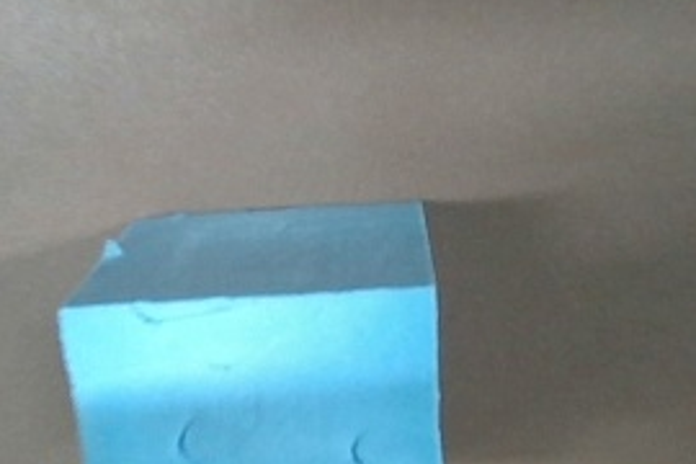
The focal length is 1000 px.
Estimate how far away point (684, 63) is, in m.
0.189
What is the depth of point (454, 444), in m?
0.213
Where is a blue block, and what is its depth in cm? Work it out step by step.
Location: (261, 413)
Edges: (79, 434), (439, 412)
Span in the image = sqrt((439 - 79)^2 + (434 - 412)^2) = 361 px
Real span ≈ 5.5 cm
Depth = focal length * real span / span in the image = 1000 * 5.5 / 361 = 15.2 cm
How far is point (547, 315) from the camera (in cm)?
20.4
